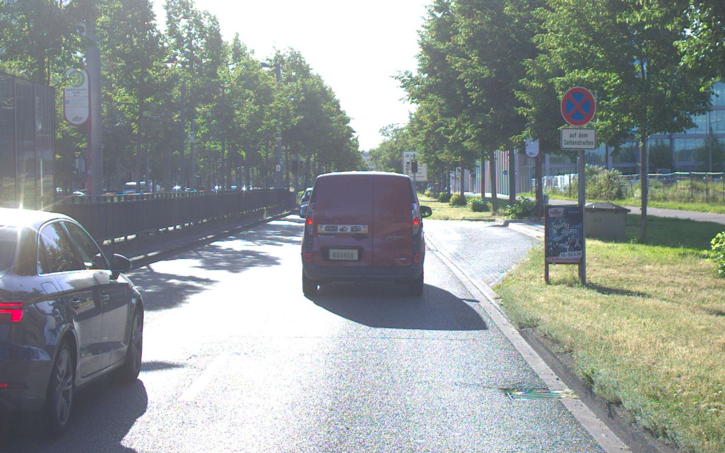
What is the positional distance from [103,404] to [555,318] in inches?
233

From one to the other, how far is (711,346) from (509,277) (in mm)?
10561

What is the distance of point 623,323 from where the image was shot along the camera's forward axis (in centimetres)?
1411

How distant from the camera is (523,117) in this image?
53.1 metres

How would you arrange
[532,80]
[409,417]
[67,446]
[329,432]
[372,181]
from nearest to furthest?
[67,446], [329,432], [409,417], [372,181], [532,80]

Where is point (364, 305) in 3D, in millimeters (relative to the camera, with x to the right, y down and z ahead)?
(34, 1017, 18511)

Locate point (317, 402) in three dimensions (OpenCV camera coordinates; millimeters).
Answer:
(-331, 1279, 10449)

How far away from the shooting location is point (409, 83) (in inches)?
2936

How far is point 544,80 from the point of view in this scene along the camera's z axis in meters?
43.1

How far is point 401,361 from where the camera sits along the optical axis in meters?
12.9

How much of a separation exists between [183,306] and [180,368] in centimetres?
584

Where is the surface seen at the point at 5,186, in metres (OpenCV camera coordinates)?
(-4.84, -0.54, 19.37)

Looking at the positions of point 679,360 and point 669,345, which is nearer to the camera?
point 679,360

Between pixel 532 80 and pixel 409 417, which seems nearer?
pixel 409 417

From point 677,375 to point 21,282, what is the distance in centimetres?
484

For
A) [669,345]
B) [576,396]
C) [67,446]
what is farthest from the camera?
[669,345]

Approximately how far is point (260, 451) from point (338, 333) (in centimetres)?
661

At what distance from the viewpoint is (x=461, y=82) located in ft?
206

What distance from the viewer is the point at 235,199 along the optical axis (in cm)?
4784

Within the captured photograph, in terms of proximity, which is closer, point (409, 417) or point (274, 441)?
point (274, 441)

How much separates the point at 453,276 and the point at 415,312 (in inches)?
250

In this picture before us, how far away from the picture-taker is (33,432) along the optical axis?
793 cm

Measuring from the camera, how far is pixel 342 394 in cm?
1094
